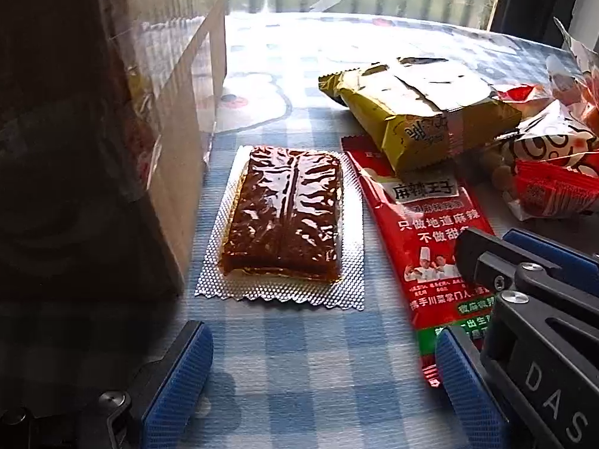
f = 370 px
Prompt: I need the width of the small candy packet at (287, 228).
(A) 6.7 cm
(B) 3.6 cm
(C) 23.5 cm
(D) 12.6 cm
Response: (A)

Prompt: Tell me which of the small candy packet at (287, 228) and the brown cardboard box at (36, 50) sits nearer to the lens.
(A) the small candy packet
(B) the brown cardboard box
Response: (B)

